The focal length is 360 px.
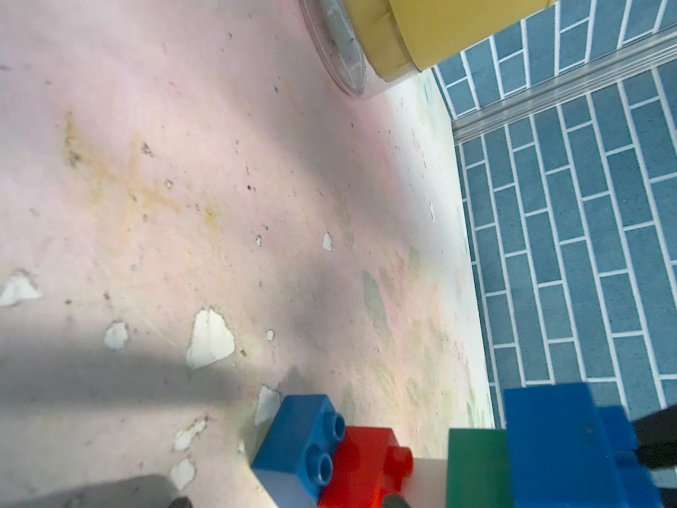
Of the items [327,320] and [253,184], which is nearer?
[253,184]

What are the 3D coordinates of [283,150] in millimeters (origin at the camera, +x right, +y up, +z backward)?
(-27, 43, -167)

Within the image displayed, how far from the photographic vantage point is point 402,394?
0.246 m

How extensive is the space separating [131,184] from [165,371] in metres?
0.049

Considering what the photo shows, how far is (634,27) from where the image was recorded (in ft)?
2.243

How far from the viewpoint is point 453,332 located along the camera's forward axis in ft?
1.406

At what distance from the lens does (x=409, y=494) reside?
0.111 meters

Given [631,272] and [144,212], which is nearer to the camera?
[144,212]

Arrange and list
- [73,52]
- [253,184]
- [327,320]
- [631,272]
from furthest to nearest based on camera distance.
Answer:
[631,272]
[327,320]
[253,184]
[73,52]

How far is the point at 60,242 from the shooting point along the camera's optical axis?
7.3 cm

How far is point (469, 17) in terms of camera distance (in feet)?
0.741

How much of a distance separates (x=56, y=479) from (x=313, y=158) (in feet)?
0.538

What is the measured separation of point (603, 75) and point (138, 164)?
0.823m

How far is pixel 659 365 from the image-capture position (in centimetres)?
58.6

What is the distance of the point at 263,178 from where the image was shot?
0.148 meters

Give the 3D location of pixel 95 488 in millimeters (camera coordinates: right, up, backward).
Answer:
(-54, -48, -67)

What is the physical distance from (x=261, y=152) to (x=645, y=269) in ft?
2.261

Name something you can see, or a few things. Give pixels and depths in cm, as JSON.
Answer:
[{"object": "bricks", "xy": [362, 481], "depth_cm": 10.9}]
